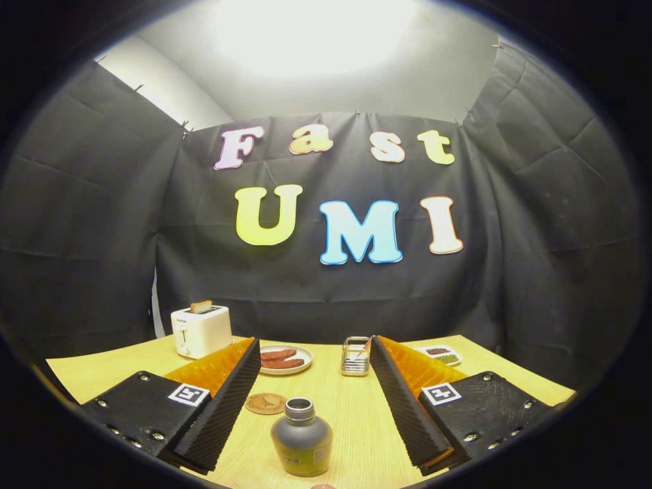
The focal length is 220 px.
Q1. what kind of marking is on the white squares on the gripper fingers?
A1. They have black-and-white fiducial-style tag patterns.

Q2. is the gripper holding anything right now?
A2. No, the jaws are open and not holding anything.

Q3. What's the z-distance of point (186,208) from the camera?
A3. Point (186,208) appears at a camera distance of 101.3 cm.

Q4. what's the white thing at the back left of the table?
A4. It's a toaster with a slice of bread sticking out of the top.

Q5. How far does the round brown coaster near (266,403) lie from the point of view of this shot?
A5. The image puts the round brown coaster near (266,403) at a depth of 32.1 cm.

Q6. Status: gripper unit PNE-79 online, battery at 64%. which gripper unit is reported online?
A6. The unit reported online is PNE-79.

